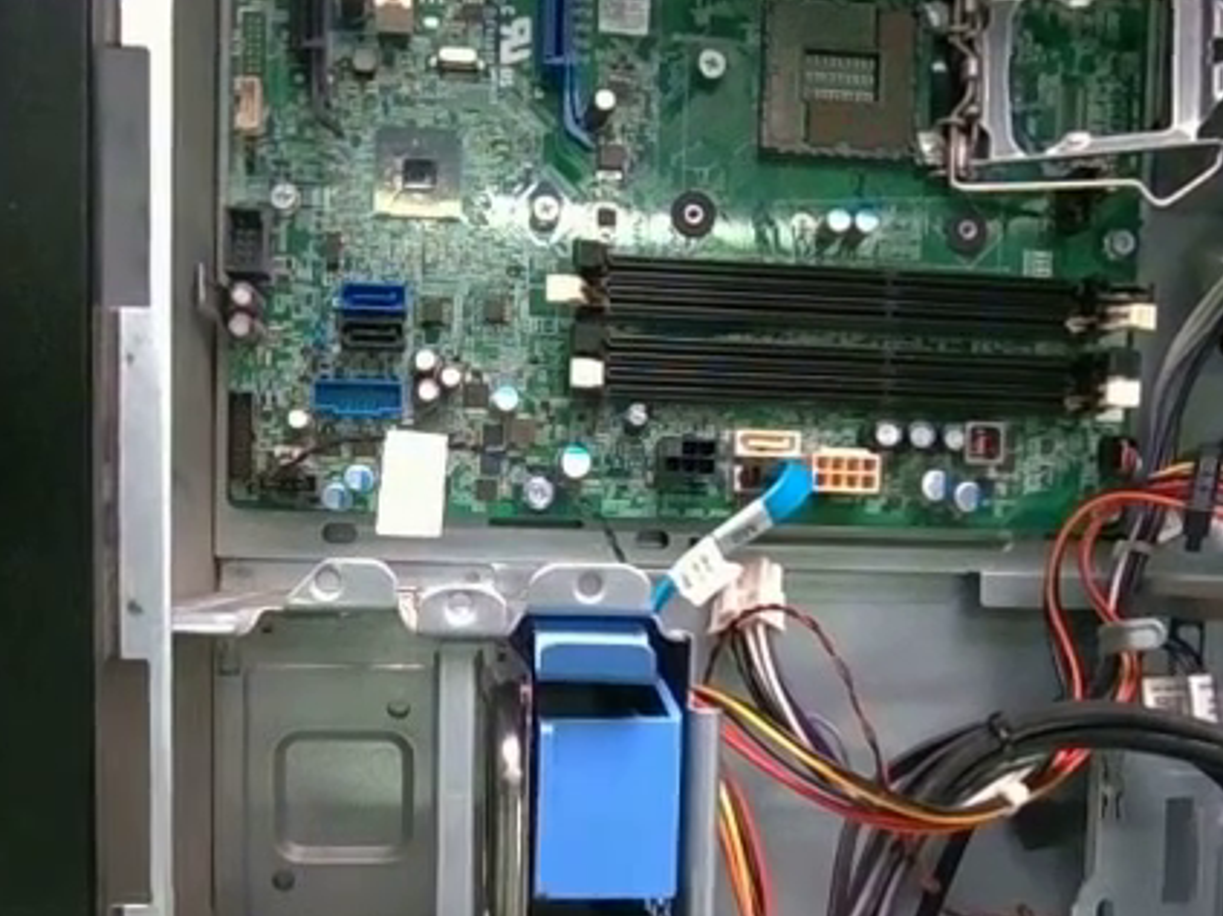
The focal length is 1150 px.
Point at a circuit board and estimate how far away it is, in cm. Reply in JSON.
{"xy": [536, 119], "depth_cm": 29.5}
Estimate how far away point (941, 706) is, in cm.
32.8
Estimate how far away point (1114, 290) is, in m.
0.302
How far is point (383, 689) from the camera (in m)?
0.313
